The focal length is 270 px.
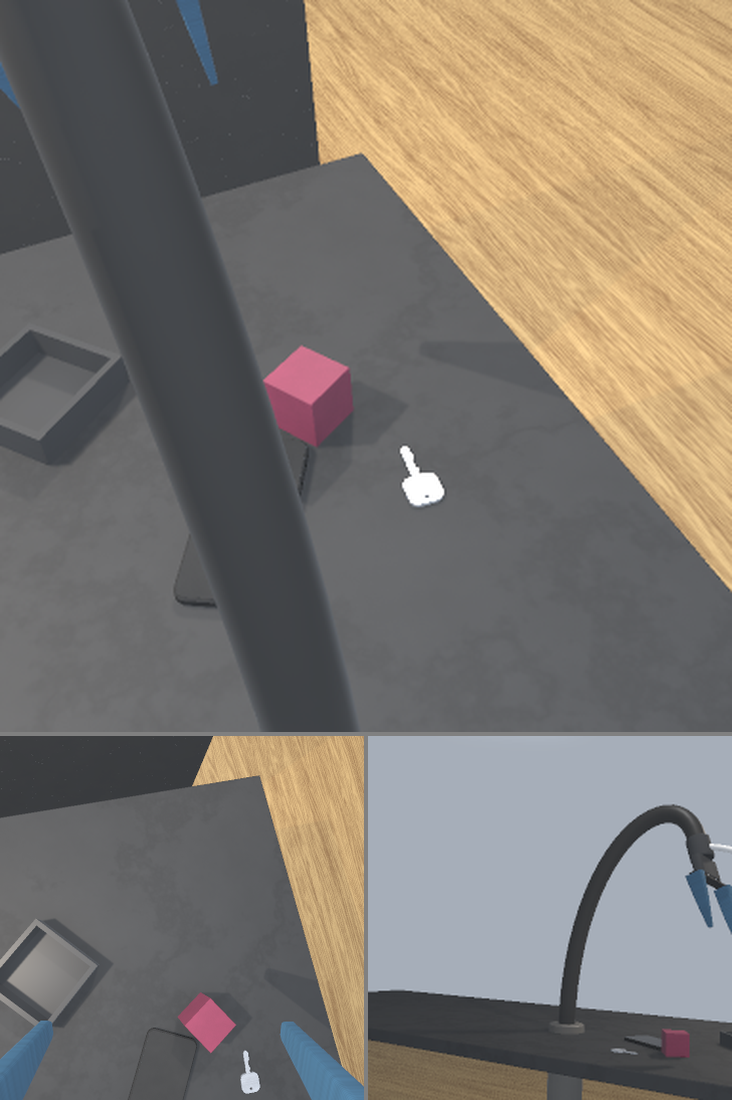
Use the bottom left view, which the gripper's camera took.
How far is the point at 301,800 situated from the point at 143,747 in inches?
42.40

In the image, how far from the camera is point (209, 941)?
0.406 meters

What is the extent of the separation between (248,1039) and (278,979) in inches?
3.79

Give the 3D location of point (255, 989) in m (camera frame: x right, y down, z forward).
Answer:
(0.107, 0.106, 0.413)

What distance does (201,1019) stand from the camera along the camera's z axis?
13.54 inches

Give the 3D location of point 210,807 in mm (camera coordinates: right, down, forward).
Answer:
(43, -170, 430)

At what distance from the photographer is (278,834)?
134.3cm

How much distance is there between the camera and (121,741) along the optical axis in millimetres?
527

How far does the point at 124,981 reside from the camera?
0.374m

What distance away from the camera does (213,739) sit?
1.328m

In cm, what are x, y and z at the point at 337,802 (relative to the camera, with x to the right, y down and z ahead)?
(76.1, -56.8, 143.0)

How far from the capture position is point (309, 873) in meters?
1.354

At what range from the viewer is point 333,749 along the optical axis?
146.0cm

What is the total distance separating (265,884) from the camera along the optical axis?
1.427 ft
